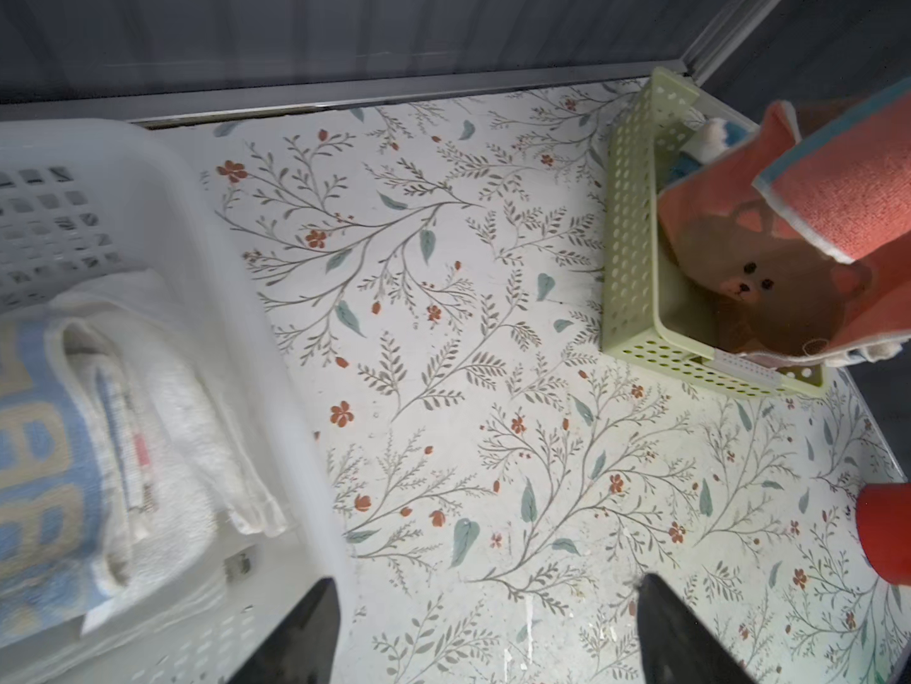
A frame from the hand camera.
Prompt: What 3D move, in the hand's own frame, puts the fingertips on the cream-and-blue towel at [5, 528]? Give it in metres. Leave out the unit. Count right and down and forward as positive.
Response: (-0.223, 0.068, 0.085)

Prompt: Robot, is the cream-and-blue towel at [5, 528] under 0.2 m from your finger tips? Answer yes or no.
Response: no

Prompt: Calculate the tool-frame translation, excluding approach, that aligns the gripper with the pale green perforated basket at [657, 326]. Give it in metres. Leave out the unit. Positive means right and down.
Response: (0.140, 0.045)

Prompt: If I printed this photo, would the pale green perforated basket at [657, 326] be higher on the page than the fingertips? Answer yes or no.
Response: yes

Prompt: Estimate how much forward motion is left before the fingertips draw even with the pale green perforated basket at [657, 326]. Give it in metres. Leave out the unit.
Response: 0.251

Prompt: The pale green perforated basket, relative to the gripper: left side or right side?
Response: right

